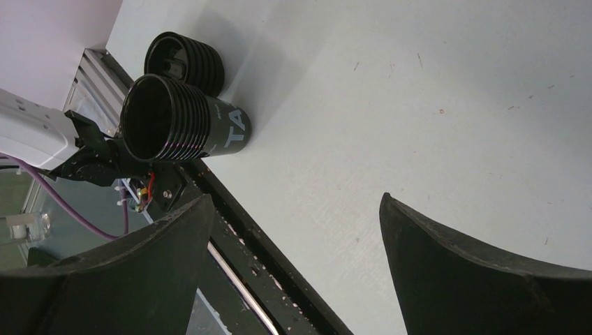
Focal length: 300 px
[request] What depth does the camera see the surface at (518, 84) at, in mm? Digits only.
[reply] 265
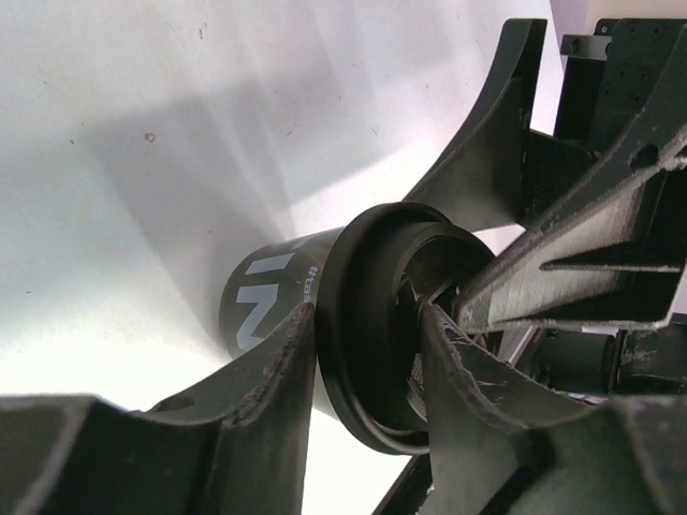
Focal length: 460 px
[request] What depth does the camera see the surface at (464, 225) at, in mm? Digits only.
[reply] 225
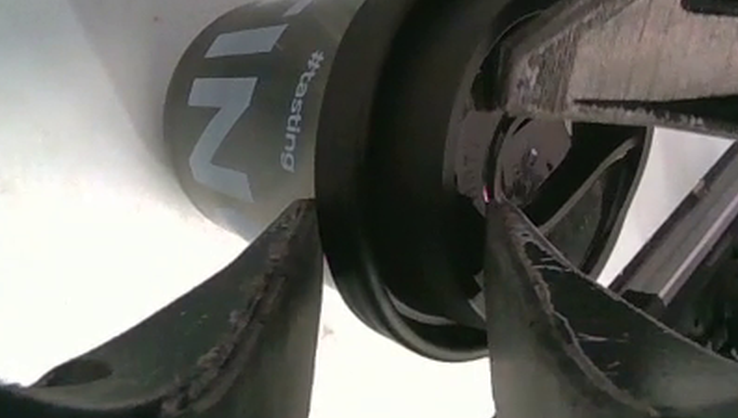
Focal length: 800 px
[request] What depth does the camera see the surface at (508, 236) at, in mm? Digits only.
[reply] 121
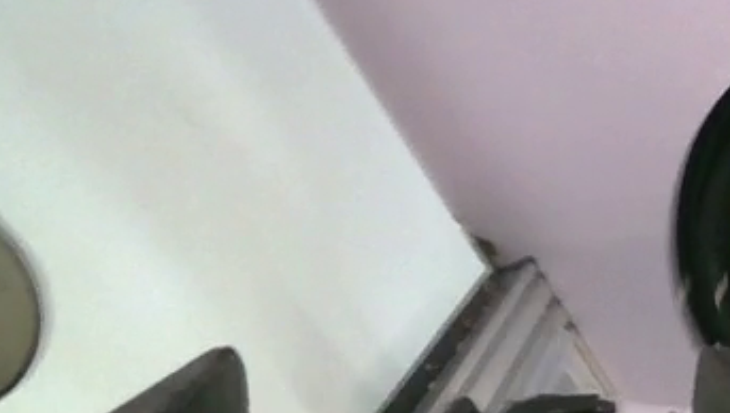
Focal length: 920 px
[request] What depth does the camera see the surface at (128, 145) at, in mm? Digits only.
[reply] 575
